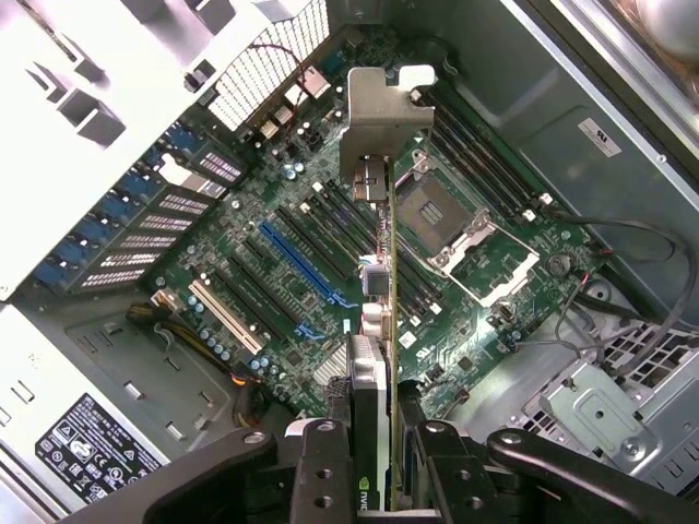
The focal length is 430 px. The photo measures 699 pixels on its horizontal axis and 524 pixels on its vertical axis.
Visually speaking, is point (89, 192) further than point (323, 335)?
No

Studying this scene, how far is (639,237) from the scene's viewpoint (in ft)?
1.071

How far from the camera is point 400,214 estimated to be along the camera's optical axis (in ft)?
1.270

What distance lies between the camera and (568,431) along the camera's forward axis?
0.325m

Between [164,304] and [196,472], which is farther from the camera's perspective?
[164,304]

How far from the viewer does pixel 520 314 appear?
1.284 feet

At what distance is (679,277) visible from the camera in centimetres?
32.6

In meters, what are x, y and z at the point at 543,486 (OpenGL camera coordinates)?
(0.043, -0.048, -0.094)

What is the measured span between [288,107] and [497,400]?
13.05 inches

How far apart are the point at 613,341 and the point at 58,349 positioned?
0.445 m

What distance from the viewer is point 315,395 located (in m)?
0.397

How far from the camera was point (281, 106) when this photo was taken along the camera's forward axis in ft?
1.216

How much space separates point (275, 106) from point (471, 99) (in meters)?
0.172

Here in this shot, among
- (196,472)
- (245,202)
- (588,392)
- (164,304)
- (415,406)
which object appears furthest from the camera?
(245,202)

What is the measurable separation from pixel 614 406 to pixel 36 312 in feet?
1.310

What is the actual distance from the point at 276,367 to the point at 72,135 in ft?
0.968

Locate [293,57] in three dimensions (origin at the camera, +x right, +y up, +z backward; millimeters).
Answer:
(-38, 146, -297)

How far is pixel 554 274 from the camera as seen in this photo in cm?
38.5

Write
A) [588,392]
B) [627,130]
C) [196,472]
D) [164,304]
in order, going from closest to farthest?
[196,472], [627,130], [588,392], [164,304]

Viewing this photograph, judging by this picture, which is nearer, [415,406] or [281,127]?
[415,406]

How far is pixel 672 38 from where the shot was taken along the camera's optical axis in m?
0.389

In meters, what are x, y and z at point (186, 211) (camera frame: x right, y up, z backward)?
(-0.132, 0.046, -0.349)

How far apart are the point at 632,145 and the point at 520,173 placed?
131 millimetres
